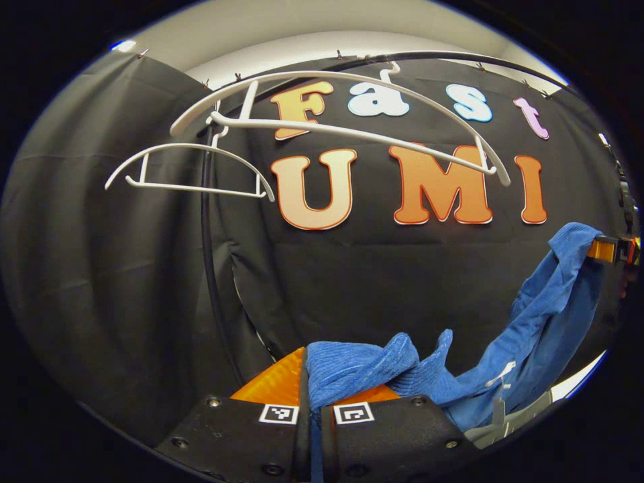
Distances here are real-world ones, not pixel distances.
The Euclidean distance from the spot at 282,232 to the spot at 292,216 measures 3.4 inches.
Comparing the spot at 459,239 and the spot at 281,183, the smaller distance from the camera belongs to the spot at 459,239.
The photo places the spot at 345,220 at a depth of 28.9 inches.
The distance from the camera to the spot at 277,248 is 32.9 inches.
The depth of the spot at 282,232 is 31.9 inches.
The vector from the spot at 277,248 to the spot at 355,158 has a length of 19.1 inches.
